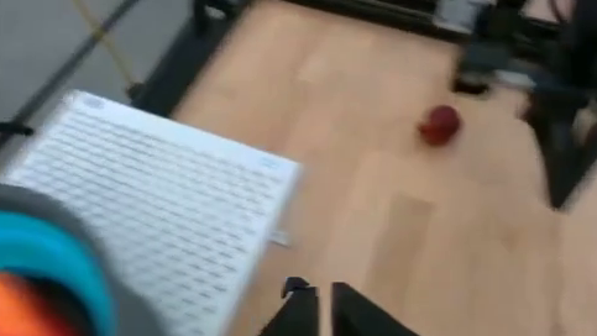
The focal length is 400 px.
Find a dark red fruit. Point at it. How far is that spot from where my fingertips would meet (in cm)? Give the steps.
Where the fingertips would meet: at (320, 296), depth ≈ 11.0 cm
Dark red fruit: at (438, 129), depth ≈ 47.1 cm
Ahead = object depth − fingertip depth = 47.1 − 11.0 = 36.1 cm
Right of the fingertips ≈ 17.2 cm
Down from the fingertips ≈ -13.4 cm
Straight-line distance = √(ahead² + right² + down²) = √(36.1² + 17.2² + (-13.4)²) = 42.2 cm
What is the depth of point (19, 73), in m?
1.803
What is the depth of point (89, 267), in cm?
21.4
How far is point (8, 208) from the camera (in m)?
0.224
